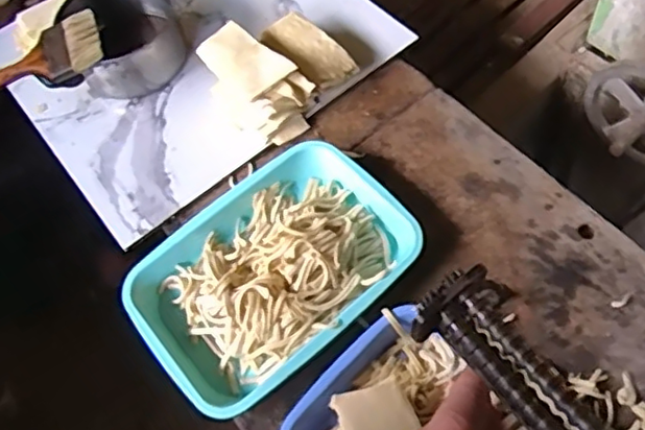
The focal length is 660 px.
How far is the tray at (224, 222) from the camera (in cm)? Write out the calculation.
Edge pixels: (158, 363), (378, 181)
Physical span ~ 32.9 cm
Apparent span = sqrt((378 - 158)**2 + (363 - 181)**2) = 286 px
Distance from the camera = focal length * physical span / apparent span = 660 * 32.9 / 286 = 75.9 cm
